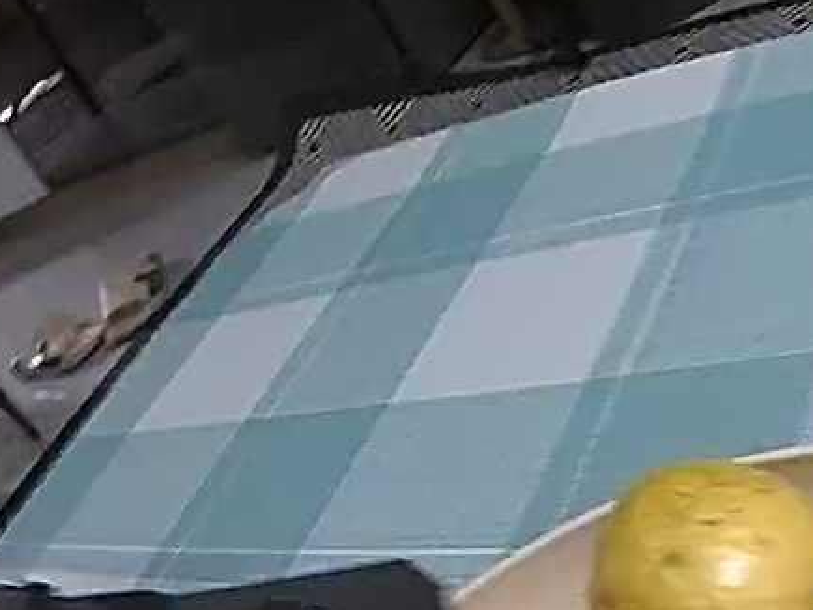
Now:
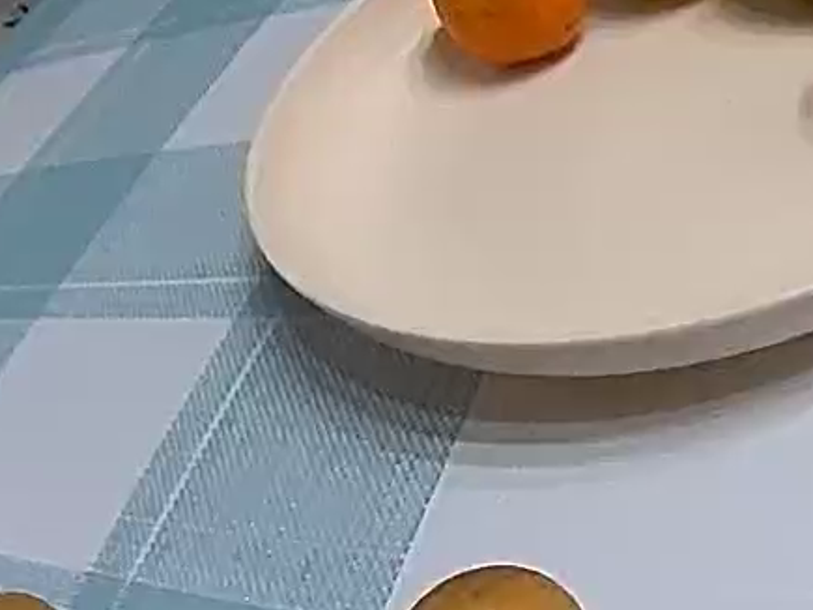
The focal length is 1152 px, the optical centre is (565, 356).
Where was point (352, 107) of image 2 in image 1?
out of view
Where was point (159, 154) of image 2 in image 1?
out of view
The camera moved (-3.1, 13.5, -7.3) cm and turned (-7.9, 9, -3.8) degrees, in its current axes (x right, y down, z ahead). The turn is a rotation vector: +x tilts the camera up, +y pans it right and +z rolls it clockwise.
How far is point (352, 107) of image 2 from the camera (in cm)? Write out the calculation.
In image 1: out of view, so can't triangulate
Depth ~ 29.1 cm
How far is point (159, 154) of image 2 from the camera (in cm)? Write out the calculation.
In image 1: out of view, so can't triangulate
Depth ~ 34.2 cm
